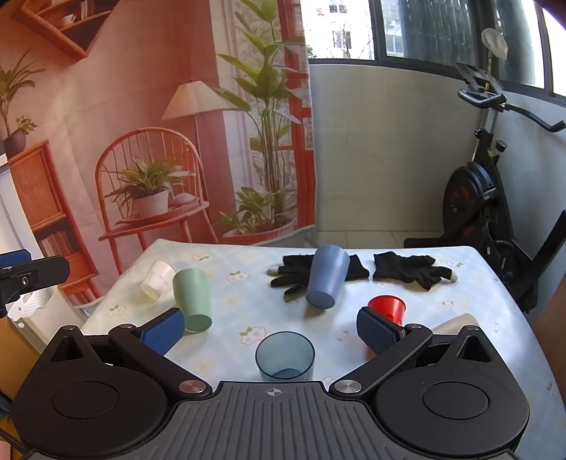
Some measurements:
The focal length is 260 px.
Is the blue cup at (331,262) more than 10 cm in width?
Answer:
no
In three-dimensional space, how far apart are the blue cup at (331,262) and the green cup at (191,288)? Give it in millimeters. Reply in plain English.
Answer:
Going straight from the blue cup at (331,262) to the green cup at (191,288) covers 243 mm.
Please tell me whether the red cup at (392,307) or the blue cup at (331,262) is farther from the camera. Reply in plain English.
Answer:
Depth comparison of the red cup at (392,307) and the blue cup at (331,262): the farther is the blue cup.
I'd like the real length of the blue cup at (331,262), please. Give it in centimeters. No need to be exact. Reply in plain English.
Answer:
The object referred to as the blue cup at (331,262) is roughly 11 cm long.
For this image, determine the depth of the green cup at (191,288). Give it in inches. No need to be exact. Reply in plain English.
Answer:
The range from the camera to the green cup at (191,288) is 17 in.
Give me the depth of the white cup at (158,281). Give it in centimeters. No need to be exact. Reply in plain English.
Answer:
The estimated depth of the white cup at (158,281) from the camera is 47 cm.
